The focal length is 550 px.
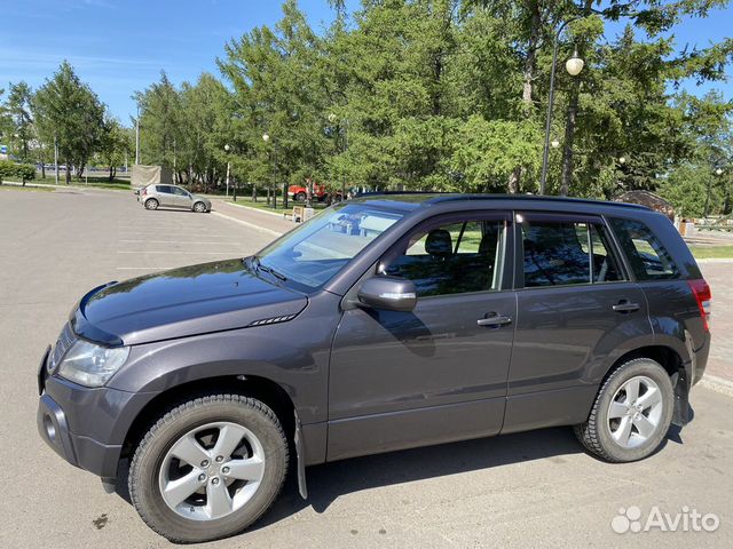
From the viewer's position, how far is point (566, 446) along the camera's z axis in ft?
13.6

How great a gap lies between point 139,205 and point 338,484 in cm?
3410

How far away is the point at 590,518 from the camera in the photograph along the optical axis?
3.20 m

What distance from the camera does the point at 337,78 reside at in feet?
108

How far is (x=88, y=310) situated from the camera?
10.3 feet

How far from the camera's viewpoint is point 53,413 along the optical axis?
273cm

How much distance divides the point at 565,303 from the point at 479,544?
5.09ft

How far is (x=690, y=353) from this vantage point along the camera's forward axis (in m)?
4.06

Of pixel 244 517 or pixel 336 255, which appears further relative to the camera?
pixel 336 255

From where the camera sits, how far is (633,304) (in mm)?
3760

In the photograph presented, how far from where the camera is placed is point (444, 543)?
9.47ft

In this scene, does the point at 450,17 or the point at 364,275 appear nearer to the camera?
the point at 364,275

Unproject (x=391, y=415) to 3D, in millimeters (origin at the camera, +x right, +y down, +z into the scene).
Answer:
(139, 797, 3096)

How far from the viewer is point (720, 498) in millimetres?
3512

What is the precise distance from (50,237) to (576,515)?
15.4 m

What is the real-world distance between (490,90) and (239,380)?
74.4 ft

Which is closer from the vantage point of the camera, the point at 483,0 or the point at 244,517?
the point at 244,517

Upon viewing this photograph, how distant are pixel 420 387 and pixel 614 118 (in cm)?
1787

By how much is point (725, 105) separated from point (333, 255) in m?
21.2

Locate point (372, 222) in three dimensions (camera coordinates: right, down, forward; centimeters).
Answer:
(4, -33, 351)

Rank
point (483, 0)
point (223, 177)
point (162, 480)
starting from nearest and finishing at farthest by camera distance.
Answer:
point (162, 480) → point (483, 0) → point (223, 177)

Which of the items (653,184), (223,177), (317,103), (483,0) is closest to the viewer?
(483,0)

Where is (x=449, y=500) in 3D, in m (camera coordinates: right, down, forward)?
(0.50, 1.37, 3.32)
